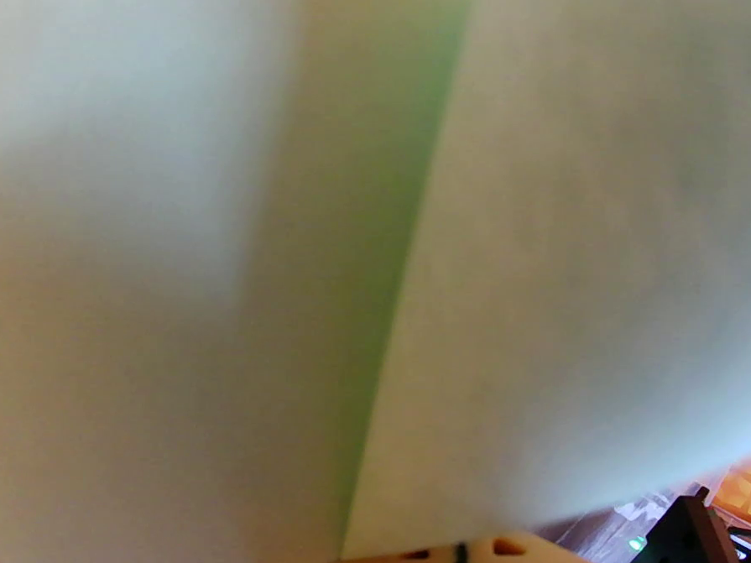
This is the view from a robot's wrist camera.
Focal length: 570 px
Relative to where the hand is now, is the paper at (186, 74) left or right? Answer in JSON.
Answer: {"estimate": "left"}
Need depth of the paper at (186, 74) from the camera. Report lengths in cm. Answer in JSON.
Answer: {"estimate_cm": 3.7}
